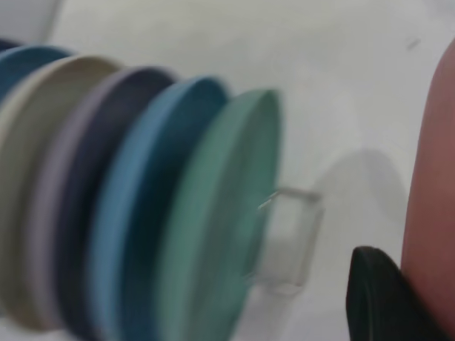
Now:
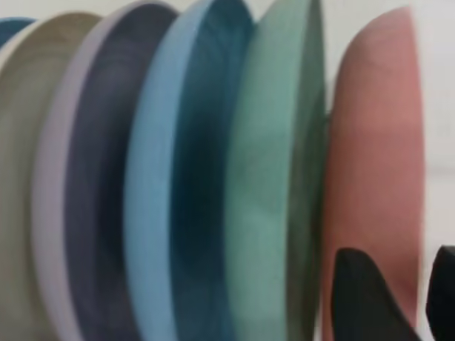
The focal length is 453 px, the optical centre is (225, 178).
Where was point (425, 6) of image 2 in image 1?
[396, 128]
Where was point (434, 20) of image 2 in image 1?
[399, 140]
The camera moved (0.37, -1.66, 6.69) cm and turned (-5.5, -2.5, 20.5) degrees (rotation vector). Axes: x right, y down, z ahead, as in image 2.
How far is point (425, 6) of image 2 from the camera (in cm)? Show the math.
In image 1: (396, 128)
Lens distortion: small
With the camera's turn undone = (396, 128) rotated by (5.5, 2.5, -20.5) degrees = (385, 20)
Shift in x = 385 - 425 = -40 px
Pixels from centre = 385 - 225 = 160 px
Depth = (focal length * move right - pixels from centre * move ahead) / shift = (453 * 0.37 - 160 * 6.69) / (-40) = (167.61 - 1070.4) / (-40) = -902.79 / (-40) = 22.6 cm
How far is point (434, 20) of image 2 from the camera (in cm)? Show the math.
In image 1: (399, 140)
Lens distortion: small
With the camera's turn undone = (399, 140) rotated by (5.5, 2.5, -20.5) degrees = (392, 31)
Shift in x = 392 - 434 = -42 px
Pixels from centre = 392 - 225 = 167 px
Depth = (focal length * move right - pixels from centre * move ahead) / shift = (453 * 0.37 - 167 * 6.69) / (-42) = (167.61 - 1117.23) / (-42) = -949.62 / (-42) = 22.6 cm
